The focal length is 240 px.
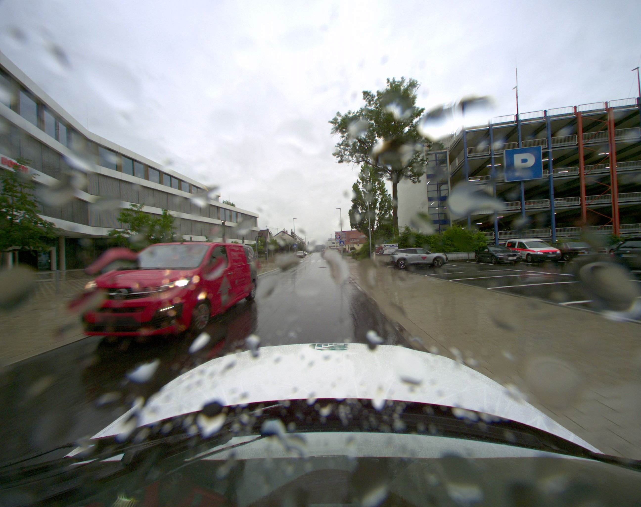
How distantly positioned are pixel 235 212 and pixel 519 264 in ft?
201

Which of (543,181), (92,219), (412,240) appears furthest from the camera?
(92,219)

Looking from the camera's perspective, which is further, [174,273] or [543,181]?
[543,181]

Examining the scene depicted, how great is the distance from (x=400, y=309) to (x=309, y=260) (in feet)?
117

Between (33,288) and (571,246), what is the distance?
1256 inches

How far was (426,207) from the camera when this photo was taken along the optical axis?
31.5 metres

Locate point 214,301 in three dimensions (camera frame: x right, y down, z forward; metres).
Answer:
(-2.36, 1.04, 5.10)

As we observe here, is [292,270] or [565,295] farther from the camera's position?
[292,270]

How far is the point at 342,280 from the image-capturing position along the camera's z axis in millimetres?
36013

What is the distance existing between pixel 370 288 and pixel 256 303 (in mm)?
4725

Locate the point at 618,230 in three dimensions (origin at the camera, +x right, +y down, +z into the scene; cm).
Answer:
(2848, -206, 2330)

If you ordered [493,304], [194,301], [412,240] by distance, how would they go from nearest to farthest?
[194,301]
[493,304]
[412,240]

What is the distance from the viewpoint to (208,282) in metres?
4.93

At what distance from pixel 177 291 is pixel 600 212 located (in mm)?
41902

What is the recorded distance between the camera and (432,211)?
126 ft

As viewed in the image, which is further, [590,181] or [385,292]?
[590,181]

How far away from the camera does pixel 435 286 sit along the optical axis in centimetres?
930

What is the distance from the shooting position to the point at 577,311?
5.00 metres

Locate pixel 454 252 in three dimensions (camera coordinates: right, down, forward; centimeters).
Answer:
(1231, 5, 2276)

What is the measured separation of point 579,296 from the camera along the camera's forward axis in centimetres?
611

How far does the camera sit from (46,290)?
32.3 feet

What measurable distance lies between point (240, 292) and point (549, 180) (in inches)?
1277

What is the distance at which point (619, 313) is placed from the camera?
472 cm
